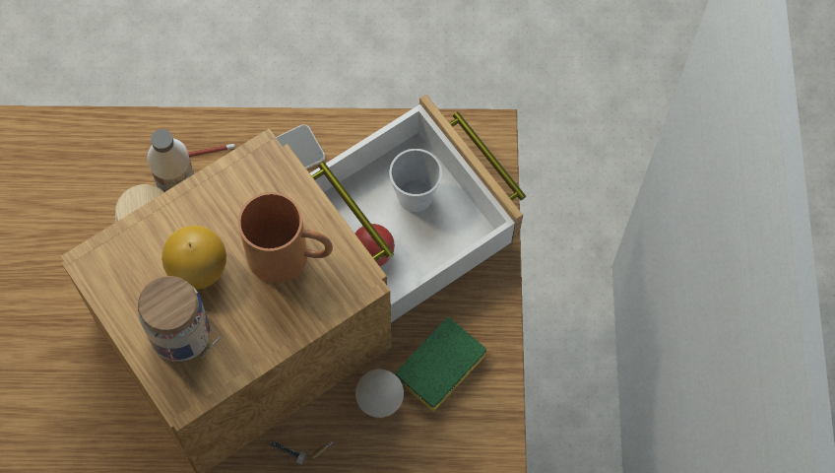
Distance of the cup @ (416, 178) from the lens, in metres? Format: JSON

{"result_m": 2.16}

closer to camera: the jar @ (173, 318) or the bolt @ (298, 455)? Format: JSON

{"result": "jar"}

The cup @ (416, 178) is how far from the jar @ (173, 318), in metres? Format: JSON

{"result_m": 0.54}

how far is the bolt @ (298, 455) from the bottle @ (168, 160) in real life
Answer in metres. Format: JSON

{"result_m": 0.45}

How far apart are the point at (454, 234) and the point at (358, 231) in real space, point to point, in metres? Format: JSON

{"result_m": 0.15}

The point at (392, 280) is how far from the camera, in metres? Format: JSON

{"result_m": 2.11}

